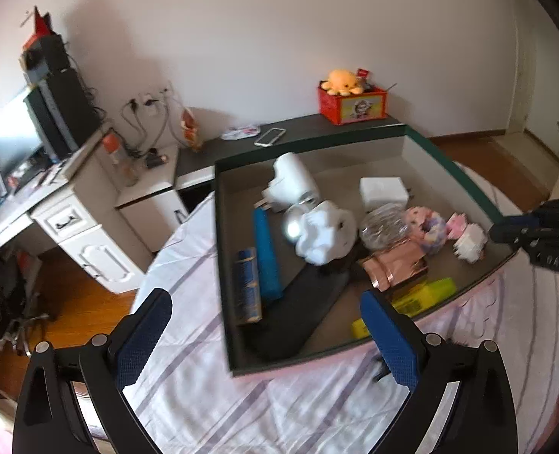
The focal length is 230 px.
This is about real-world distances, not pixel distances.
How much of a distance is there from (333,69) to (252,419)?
1389 mm

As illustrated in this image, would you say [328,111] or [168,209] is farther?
[328,111]

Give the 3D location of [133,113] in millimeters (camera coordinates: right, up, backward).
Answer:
(-722, 571, -903)

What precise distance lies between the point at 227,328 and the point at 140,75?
119.8cm

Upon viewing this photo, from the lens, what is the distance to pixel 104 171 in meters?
0.799

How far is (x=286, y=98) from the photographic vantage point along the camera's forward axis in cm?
111.4

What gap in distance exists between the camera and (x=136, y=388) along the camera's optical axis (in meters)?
0.149

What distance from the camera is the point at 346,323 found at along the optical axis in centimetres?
17.9

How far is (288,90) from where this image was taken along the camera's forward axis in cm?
108.4

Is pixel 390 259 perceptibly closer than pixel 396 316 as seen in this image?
No

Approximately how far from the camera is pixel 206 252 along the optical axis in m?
0.251

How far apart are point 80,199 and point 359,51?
4.967ft

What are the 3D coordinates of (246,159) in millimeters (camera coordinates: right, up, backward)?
(-40, 83, -278)

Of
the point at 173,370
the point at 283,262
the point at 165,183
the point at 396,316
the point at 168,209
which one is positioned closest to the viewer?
the point at 396,316

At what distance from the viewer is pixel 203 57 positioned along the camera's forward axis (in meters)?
0.845

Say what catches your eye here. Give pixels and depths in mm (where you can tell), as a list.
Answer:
- phone [269,137]: 1059 mm
- blue stick [267,254]: 208 mm
- shallow dark green box [228,262]
- white desk [75,216]: 638 mm

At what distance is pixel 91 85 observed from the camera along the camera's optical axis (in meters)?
0.713

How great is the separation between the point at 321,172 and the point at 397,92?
1.408m
